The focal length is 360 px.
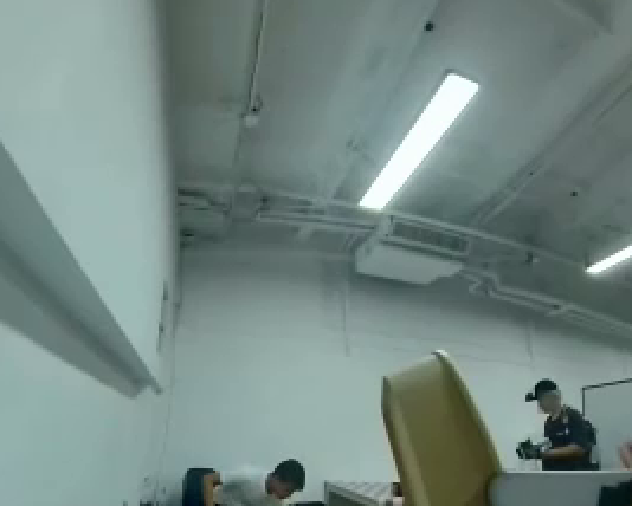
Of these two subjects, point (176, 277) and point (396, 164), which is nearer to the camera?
point (396, 164)

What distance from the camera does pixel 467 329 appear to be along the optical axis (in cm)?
423.1

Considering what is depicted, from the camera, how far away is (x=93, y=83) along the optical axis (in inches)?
30.03

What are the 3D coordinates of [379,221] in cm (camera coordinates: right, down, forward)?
(57.5, -29.2, 351.1)

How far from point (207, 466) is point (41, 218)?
2.662 metres

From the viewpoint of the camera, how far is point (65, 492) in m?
0.808

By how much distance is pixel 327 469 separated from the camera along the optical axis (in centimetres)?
284.6

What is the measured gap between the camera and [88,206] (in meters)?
0.756

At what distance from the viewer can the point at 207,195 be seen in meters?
2.995

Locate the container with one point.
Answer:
(450, 474)

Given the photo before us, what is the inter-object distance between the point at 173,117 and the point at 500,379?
13.760 ft

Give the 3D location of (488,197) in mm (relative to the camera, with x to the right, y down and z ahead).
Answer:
(1627, -568, 3622)

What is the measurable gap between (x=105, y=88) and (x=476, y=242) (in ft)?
12.876

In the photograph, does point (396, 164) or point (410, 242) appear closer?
point (396, 164)

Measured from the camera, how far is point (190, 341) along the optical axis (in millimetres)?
2968

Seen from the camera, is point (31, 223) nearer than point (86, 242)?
Yes

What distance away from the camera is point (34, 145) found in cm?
47.5

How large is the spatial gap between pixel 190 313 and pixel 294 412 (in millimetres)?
1321
